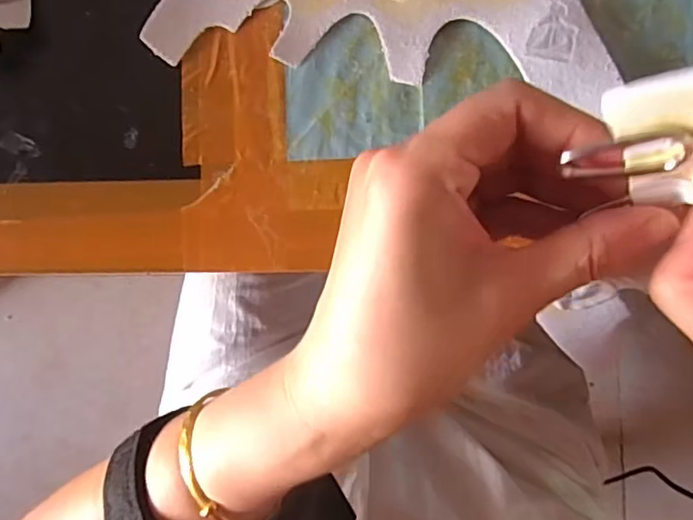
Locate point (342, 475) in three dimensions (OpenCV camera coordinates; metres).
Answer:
(-0.002, 0.135, 0.362)

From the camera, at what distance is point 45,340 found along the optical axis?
1.069 m

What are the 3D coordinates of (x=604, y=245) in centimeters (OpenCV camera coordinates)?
(7.6, -0.5, 16.7)

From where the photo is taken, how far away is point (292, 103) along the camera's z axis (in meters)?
0.267

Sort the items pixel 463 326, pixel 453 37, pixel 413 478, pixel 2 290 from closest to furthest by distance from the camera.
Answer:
pixel 463 326 → pixel 453 37 → pixel 413 478 → pixel 2 290

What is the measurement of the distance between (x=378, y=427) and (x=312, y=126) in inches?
5.82

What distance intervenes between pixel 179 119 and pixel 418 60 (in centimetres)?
11.7

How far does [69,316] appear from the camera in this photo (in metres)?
1.049

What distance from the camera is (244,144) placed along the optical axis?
269mm

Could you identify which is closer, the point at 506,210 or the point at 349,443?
the point at 349,443

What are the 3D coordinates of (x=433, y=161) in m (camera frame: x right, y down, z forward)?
(0.024, -0.028, 0.158)

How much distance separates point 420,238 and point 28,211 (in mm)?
216

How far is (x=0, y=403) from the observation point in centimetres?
109.4

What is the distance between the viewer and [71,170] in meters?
0.282

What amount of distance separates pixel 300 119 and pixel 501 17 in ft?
0.337

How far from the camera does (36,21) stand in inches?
10.90

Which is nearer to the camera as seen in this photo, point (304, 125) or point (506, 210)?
point (506, 210)

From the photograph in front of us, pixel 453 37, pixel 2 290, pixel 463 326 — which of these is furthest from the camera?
pixel 2 290

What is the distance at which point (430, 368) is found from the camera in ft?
0.549

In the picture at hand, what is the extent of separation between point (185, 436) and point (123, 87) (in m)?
0.168

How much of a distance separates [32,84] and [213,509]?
0.720ft

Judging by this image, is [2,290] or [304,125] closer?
[304,125]

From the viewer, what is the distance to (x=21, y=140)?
11.03 inches
